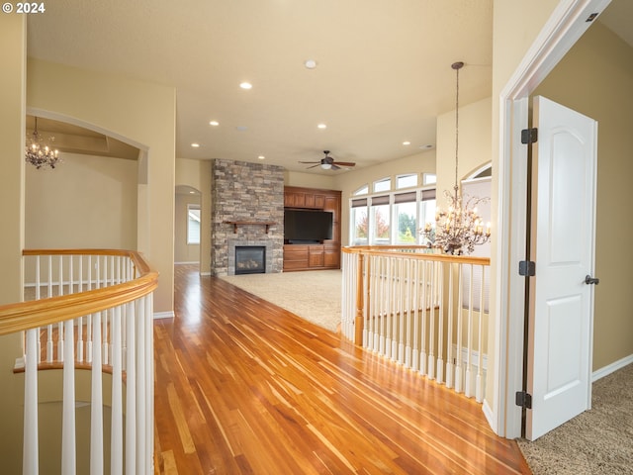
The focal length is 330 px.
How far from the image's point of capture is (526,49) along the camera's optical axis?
5.59ft

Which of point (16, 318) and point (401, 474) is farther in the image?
point (401, 474)

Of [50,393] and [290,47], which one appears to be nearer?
[50,393]

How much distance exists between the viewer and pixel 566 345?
2096 millimetres

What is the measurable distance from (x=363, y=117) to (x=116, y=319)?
535 centimetres

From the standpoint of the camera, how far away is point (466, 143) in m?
5.18

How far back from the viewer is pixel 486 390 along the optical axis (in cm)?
224

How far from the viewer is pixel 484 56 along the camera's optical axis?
363 centimetres

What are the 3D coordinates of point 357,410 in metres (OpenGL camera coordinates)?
(0.28, -1.19, -2.26)

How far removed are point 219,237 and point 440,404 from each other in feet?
24.9

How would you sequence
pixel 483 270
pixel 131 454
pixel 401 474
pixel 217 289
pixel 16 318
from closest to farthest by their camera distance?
pixel 16 318, pixel 131 454, pixel 401 474, pixel 483 270, pixel 217 289

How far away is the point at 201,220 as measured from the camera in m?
9.25

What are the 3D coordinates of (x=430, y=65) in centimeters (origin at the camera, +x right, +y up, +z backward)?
(135, 203, -387)

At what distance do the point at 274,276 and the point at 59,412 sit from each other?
20.0 feet

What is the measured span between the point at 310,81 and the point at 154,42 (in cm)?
184

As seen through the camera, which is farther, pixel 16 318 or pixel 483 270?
pixel 483 270

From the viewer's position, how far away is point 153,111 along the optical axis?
175 inches

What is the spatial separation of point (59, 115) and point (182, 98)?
157cm

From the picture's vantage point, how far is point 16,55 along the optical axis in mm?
2781

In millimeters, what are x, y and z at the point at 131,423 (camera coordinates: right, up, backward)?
(-696, -696, -1225)

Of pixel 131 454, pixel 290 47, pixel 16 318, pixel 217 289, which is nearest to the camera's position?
pixel 16 318

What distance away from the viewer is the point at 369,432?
78.6 inches

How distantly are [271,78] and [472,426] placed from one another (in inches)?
166
